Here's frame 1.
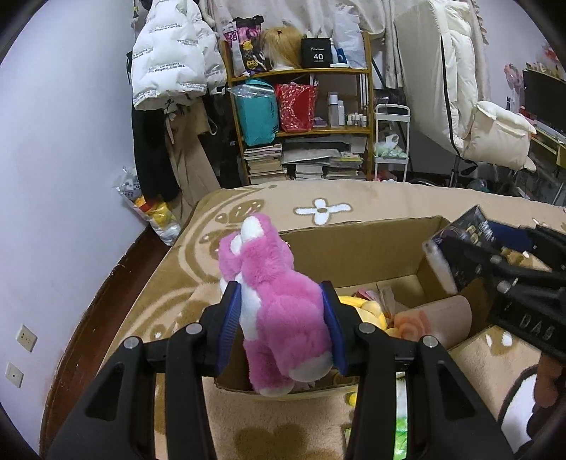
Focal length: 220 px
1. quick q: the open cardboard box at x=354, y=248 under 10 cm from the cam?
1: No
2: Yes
1
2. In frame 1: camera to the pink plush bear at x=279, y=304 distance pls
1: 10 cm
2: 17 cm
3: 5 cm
1
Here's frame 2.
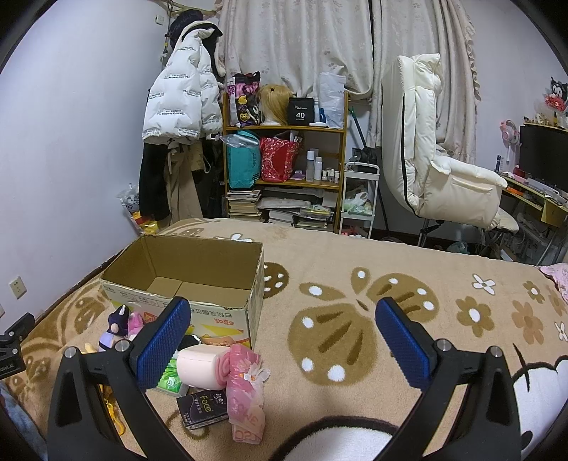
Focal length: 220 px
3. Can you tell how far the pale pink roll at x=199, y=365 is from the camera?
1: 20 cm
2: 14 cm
1
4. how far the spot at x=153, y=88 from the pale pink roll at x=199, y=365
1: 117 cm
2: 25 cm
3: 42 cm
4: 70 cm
1
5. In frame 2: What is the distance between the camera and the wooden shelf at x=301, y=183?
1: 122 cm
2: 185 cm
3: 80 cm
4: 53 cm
1
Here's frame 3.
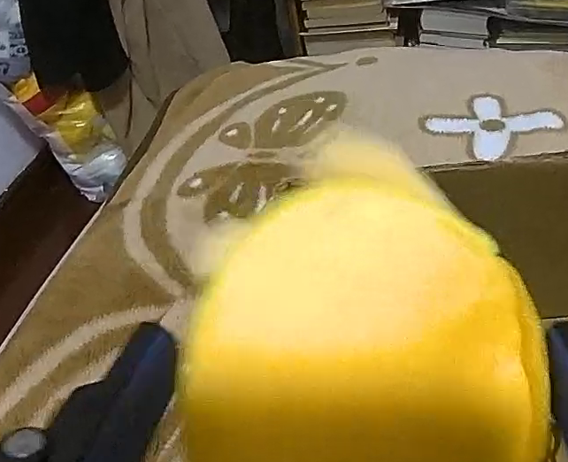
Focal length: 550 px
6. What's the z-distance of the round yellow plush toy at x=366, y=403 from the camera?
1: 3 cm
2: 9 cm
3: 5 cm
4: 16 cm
2
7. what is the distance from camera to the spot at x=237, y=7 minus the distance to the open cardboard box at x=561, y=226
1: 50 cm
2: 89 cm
2
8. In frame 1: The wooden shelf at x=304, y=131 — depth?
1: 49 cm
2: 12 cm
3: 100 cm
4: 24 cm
3
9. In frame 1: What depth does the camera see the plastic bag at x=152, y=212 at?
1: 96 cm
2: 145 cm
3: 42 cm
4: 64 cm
1
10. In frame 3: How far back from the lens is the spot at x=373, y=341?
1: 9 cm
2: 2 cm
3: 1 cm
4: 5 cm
1
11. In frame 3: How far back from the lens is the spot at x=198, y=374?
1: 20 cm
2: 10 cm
2
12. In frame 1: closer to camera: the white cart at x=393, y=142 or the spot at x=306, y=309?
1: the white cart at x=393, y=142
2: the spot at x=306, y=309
2
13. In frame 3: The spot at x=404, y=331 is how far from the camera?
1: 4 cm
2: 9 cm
2
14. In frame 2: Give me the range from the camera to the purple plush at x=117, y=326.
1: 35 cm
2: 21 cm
2
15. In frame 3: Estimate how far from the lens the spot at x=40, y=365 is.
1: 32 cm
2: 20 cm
1
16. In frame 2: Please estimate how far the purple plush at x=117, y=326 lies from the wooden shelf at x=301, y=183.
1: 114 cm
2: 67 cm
1
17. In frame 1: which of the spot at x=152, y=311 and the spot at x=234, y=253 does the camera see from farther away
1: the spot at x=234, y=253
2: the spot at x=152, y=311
2
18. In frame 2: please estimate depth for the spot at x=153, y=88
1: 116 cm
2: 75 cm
2
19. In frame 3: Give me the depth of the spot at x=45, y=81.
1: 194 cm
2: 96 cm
2
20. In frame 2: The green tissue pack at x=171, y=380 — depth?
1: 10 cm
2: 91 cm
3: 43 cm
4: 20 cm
4
